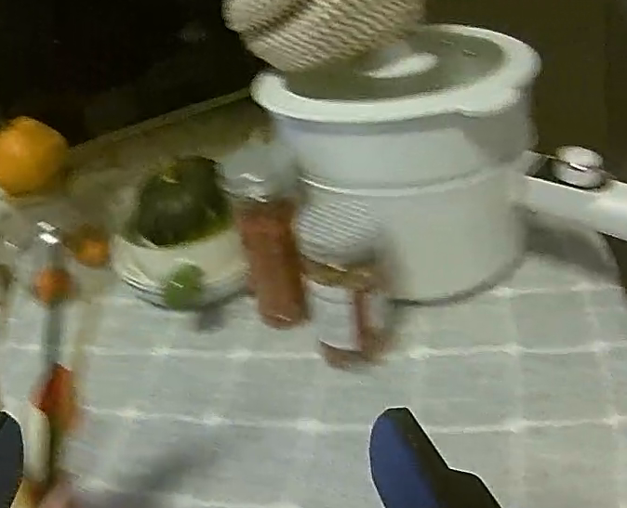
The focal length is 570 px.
* **viewer distance to the spot at pixel <624, 474> (inches):** 11.9
* **sensor-to-spot at pixel <364, 167> distance (inches):** 15.7
* **distance camera to the spot at pixel <420, 86> (inches):** 16.0
